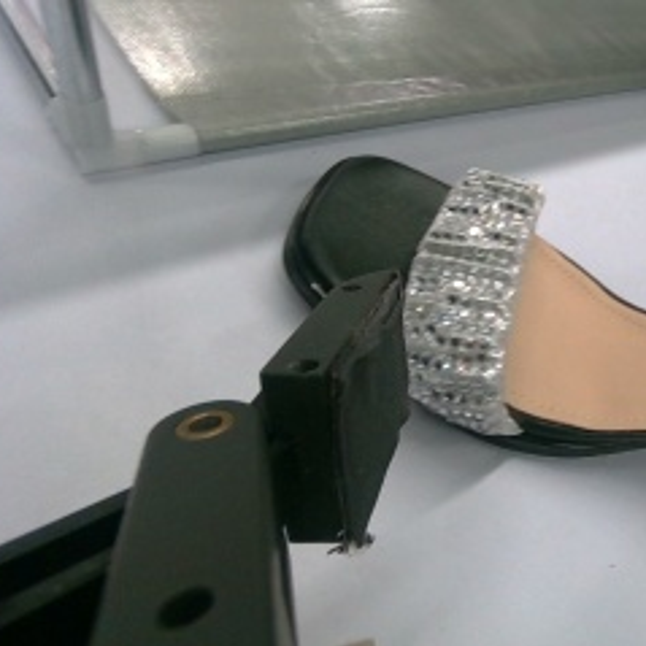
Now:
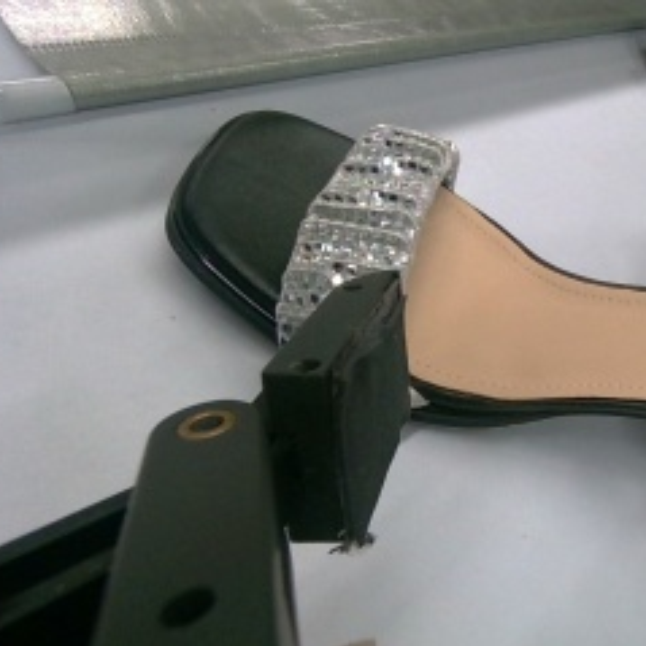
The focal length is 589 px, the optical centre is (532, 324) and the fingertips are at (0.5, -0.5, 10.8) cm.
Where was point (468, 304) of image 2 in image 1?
[557, 338]
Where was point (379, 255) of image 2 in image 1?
[489, 289]
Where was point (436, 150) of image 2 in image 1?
[528, 192]
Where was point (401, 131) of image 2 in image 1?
[494, 175]
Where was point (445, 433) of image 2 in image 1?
[537, 463]
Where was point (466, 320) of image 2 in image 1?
[557, 353]
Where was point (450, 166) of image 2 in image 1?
[538, 208]
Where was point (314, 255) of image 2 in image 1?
[428, 288]
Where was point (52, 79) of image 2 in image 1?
[184, 126]
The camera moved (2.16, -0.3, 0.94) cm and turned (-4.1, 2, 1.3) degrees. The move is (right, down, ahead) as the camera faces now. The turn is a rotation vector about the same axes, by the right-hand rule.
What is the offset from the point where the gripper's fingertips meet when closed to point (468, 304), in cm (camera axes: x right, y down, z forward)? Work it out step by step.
In image 1: (557, 338)
Lens distortion: small
Corrected for the turn = (557, 338) rotated by (4.1, -2, -1.3) degrees = (536, 295)
Disparity in x = 536 − 468 = 68 px
Pixels from centre = 536 − 532 = 4 px
Depth = (focal length × move right − pixels from centre × move ahead) / disparity = (589 × 2.16 − 4 × 0.94) / 68 = (1272.24 − 3.76) / 68 = 1268.48 / 68 = 18.7 cm
Right of the camera = (x − centre x) × depth / focal length = (468 − 532) × 18.7 / 589 = -2.0 cm
Down from the camera = (y − centre y) × depth / focal length = (304 − 324) × 18.7 / 589 = -0.6 cm
From the fingertips = (right, down, depth) − fingertips = (-2.0, -0.6, 18.7) − (0.5, -0.5, 10.8) = (-2.5, -0.1, 7.9) cm
Between the fingers? no
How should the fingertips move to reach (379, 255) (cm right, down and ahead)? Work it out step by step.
In image 1: (489, 289)
Lens distortion: small
Corrected for the turn = (489, 289) rotated by (4.1, -2, -1.3) degrees = (467, 248)
Disparity in x = 467 − 379 = 88 px
Pixels from centre = 467 − 532 = -65 px
Depth = (focal length × move right − pixels from centre × move ahead) / disparity = (589 × 2.16 − (-65) × 0.94) / 88 = (1272.24 − (-61.1)) / 88 = 1333.34 / 88 = 15.2 cm
Right of the camera = (x − centre x) × depth / focal length = (379 − 532) × 15.2 / 589 = -3.9 cm
Down from the camera = (y − centre y) × depth / focal length = (255 − 324) × 15.2 / 589 = -1.8 cm
From the fingertips = (right, down, depth) − fingertips = (-3.9, -1.8, 15.2) − (0.5, -0.5, 10.8) = (-4.4, -1.3, 4.4) cm
Between the fingers? no
